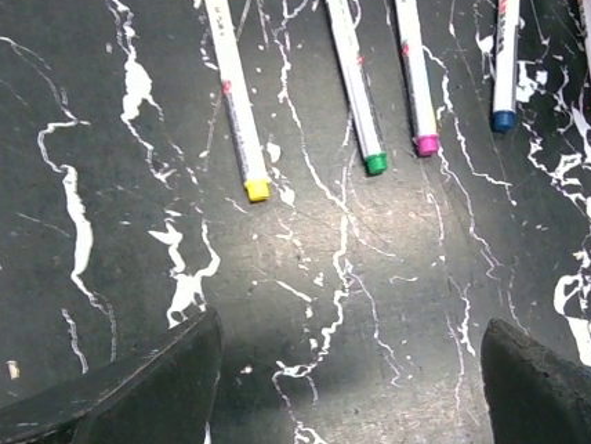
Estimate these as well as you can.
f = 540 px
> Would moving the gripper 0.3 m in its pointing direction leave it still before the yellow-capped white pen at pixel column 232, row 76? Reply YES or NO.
NO
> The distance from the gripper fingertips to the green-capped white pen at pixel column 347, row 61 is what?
0.155 m
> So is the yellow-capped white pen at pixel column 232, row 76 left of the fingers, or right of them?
Left
